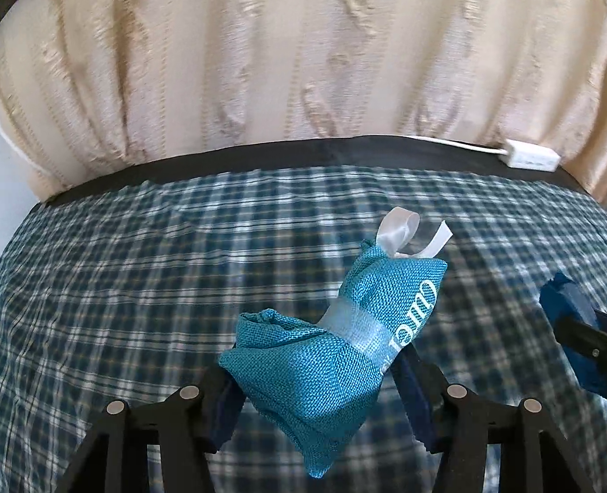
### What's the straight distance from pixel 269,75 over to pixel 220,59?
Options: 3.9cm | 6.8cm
6.8cm

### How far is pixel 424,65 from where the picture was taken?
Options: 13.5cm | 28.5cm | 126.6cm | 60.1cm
28.5cm

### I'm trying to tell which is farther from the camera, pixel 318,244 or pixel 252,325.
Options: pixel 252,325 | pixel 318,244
pixel 318,244

